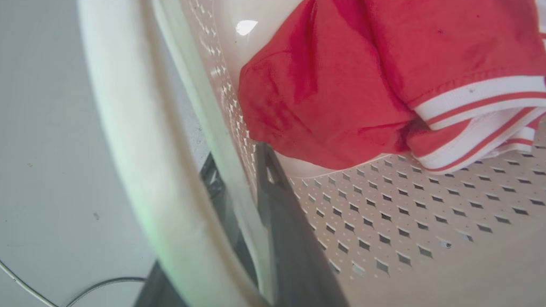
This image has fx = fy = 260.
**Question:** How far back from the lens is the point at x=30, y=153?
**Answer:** ~14.5 inches

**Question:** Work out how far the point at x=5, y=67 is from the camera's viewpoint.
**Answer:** ~12.6 inches

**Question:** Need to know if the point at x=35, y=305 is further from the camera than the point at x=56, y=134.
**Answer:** yes

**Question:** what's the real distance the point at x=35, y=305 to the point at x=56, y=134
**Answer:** ~13.6 inches

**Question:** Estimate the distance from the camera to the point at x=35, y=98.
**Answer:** ~13.2 inches

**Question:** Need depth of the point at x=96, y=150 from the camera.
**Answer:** ~14.4 inches

